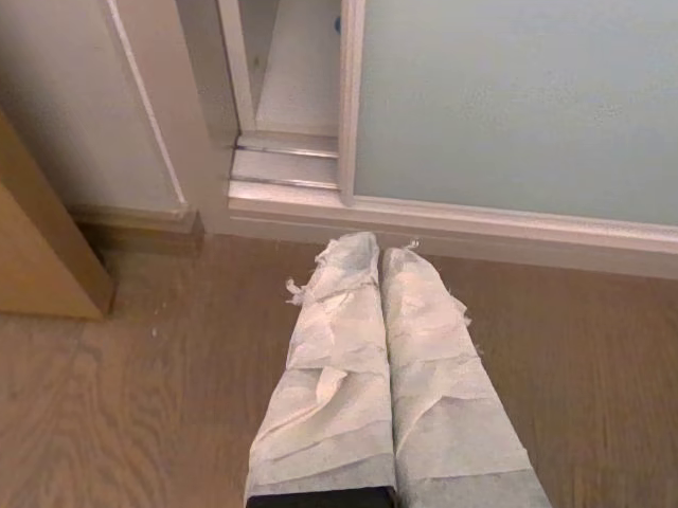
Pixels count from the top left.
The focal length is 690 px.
**Question:** Which one is more distant from the lens: the point at 209,297 or the point at 663,452?
**Answer:** point at 209,297

**Question:** Which one is more distant from the lens: the point at 602,55 or the point at 541,352?
**Answer:** point at 541,352

**Question:** Which one is more distant from the lens: the point at 601,39 or the point at 550,392?
**Answer:** point at 550,392

